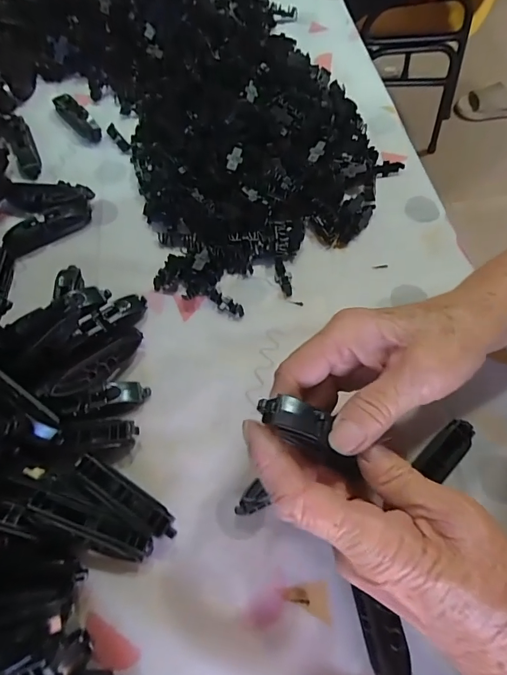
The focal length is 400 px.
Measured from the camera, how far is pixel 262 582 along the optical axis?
0.248 metres

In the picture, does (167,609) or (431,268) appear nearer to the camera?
(167,609)

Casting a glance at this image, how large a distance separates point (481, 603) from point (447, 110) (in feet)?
4.156

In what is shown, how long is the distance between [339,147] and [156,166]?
181 mm

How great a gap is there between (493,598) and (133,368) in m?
0.255

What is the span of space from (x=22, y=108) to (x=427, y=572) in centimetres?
53.2

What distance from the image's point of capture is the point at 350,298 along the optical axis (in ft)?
1.090

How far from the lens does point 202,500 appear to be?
267 millimetres

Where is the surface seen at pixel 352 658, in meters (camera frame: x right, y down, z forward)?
(0.058, 0.189, 0.235)

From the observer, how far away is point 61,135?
0.409 meters

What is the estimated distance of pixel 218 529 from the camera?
26.0 centimetres

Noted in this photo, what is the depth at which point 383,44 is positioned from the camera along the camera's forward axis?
3.086 ft

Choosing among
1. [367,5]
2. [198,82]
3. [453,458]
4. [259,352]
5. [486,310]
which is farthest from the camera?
[367,5]

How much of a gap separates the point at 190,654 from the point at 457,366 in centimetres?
21.6

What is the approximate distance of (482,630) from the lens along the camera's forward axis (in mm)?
158

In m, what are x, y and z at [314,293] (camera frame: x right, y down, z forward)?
(0.051, -0.037, 0.337)

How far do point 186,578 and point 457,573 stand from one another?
0.159 m

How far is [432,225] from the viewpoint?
14.43 inches

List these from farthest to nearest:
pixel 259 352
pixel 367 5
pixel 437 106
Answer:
1. pixel 437 106
2. pixel 367 5
3. pixel 259 352

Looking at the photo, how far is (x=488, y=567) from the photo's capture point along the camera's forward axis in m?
0.161

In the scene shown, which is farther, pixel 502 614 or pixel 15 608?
pixel 15 608

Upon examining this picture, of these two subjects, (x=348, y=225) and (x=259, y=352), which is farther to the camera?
(x=348, y=225)

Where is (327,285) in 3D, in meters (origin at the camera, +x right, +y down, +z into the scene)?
(0.063, -0.044, 0.341)
